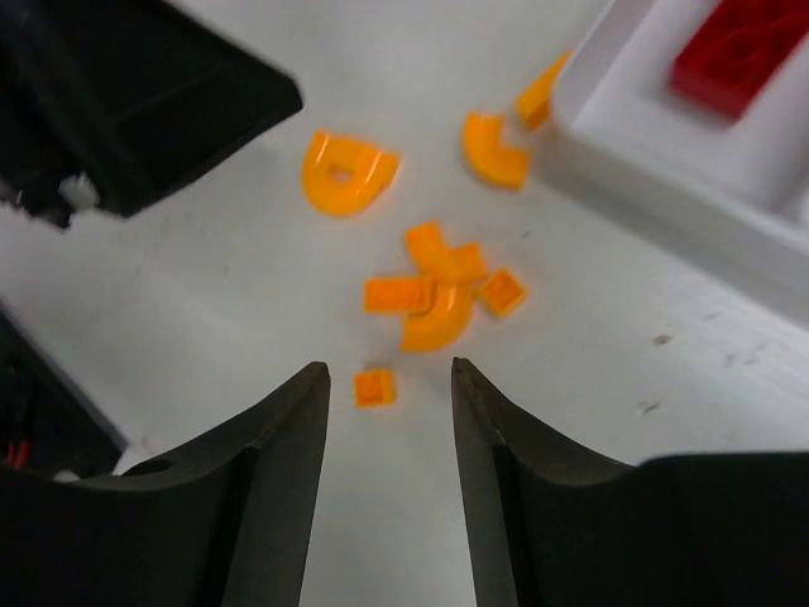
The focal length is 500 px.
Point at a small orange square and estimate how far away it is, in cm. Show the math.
Pixel: (374, 387)
Edge pixels: (353, 390), (395, 385)
Apparent size = sqrt((395 - 353)^2 + (390 - 385)^2) = 42 px
True size ≈ 1.9 cm
Depth = focal length * true size / apparent size = 500 * 1.9 / 42 = 22.6 cm
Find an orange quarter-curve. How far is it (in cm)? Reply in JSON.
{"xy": [493, 149], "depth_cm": 22.3}
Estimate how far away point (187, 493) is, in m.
0.05
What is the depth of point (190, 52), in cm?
15.4
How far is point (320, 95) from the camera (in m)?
0.27
